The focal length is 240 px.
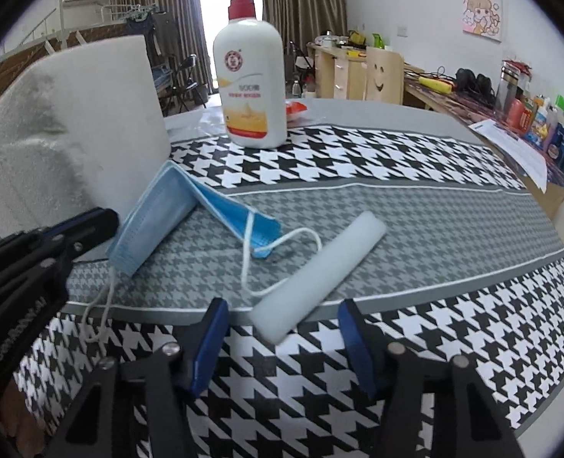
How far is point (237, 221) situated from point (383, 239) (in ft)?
0.333

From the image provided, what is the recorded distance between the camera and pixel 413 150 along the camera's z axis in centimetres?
24.8

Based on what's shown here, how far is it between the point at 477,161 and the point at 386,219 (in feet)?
0.755

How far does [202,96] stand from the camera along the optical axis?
2.641 meters

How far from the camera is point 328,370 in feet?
0.335

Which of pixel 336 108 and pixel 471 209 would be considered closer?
pixel 471 209

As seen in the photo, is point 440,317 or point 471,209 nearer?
point 440,317

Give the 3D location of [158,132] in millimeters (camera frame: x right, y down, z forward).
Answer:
(-125, -99, 201)

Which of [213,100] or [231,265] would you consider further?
[213,100]

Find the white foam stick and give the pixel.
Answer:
(317, 273)

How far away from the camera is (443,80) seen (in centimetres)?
69.5

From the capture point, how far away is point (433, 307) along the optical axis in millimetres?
118

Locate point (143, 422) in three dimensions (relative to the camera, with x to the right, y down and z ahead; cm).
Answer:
(-7.7, 10.5, 7.8)

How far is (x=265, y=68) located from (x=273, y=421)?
25.8cm

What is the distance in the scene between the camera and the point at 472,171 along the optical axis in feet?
0.737

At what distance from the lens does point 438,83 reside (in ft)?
1.801

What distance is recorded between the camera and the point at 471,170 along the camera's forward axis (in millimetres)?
225

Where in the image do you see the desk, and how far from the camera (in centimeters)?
[416,227], 16.4 centimeters

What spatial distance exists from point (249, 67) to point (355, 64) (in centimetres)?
139.7
